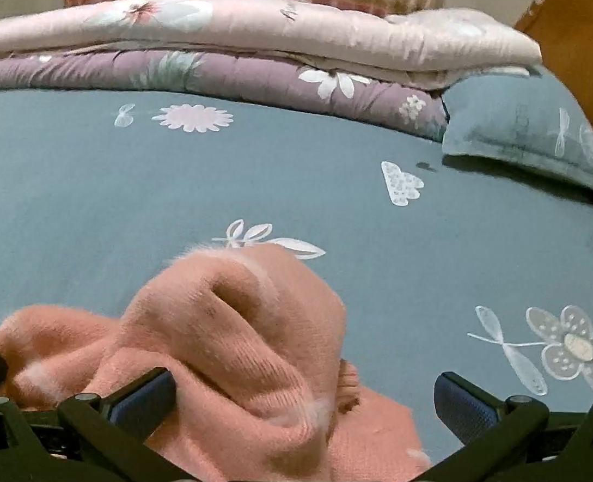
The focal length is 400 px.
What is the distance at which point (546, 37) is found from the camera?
106.7 cm

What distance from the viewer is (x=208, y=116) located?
73.5cm

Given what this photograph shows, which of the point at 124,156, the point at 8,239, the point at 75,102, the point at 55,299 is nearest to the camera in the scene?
the point at 55,299

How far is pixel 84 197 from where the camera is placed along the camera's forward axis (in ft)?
1.567

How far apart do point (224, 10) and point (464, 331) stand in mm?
757

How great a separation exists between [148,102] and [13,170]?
0.334 m

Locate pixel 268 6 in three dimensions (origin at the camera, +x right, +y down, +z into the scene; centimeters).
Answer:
(-6.0, -49.9, 75.6)

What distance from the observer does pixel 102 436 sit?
0.221ft

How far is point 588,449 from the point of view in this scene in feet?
0.177

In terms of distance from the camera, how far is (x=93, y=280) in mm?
372

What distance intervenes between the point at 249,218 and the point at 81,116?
0.463 m

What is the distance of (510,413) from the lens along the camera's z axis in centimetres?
7.6

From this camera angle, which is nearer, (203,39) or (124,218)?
(124,218)

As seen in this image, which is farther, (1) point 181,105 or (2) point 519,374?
(1) point 181,105

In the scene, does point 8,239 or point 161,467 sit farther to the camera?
point 8,239

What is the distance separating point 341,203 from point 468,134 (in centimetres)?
34.3

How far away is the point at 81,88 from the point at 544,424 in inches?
39.99

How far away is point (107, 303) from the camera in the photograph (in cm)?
35.1

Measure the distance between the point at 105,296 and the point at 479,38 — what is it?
2.779 ft

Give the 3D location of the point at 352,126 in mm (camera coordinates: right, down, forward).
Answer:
(112, -235, 800)

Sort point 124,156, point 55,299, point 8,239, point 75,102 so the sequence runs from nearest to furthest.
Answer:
point 55,299 < point 8,239 < point 124,156 < point 75,102

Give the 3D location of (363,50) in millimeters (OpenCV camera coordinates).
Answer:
(136, -399, 775)

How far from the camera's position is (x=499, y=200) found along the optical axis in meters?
0.653
